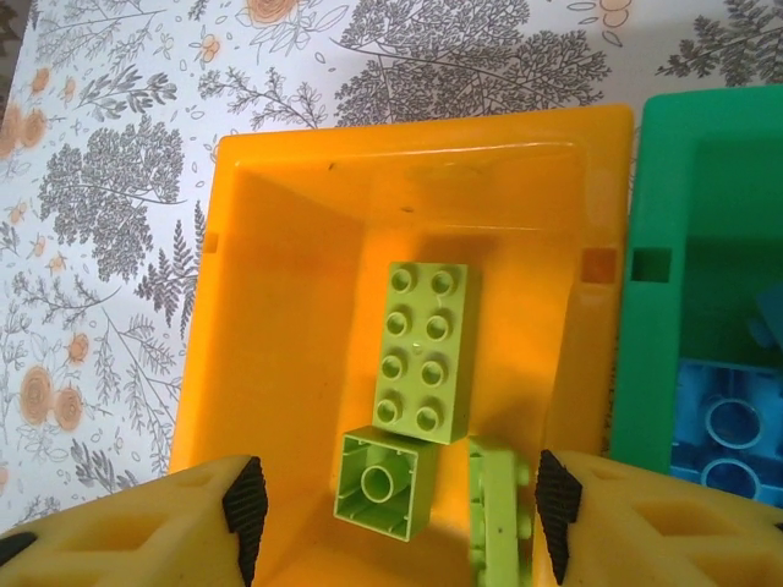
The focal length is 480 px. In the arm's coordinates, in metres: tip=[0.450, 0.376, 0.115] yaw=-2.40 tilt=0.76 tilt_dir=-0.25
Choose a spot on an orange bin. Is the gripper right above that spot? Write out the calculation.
Orange bin: pixel (404, 136)
Going straight down, the gripper lands at: (517, 428)
Offset right in the image ≈ -0.003 m
Offset up in the image ≈ 0.079 m
Image right, in the arm's axes = (cos(yaw), sin(yaw)) = (cos(-2.40), sin(-2.40)) = (-0.737, -0.675)
Image up, in the arm's axes = (-sin(yaw), cos(yaw)) = (0.675, -0.737)
Move = offset right × image right + offset up × image up = -0.003 × (-0.737, -0.675) + 0.079 × (0.675, -0.737) = (0.056, -0.056) m
New position = tip + move = (0.450, 0.376) + (0.056, -0.056) = (0.506, 0.320) m
Distance to move = √(0.056² + (-0.056)²) = 0.079 m
Lined up (within 0.02 m)? 0.079 ≥ 0.02, so no
